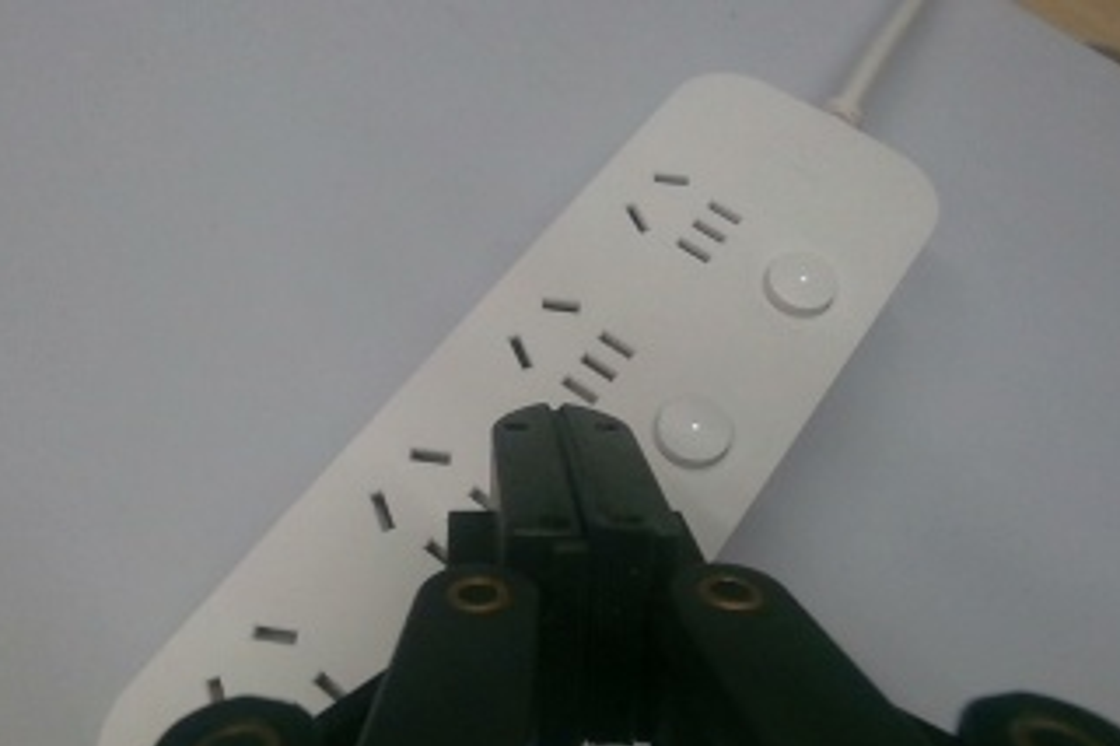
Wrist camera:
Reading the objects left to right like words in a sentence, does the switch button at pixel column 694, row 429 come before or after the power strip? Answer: After
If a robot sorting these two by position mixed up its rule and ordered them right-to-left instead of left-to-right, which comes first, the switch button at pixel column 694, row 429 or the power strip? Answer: The switch button
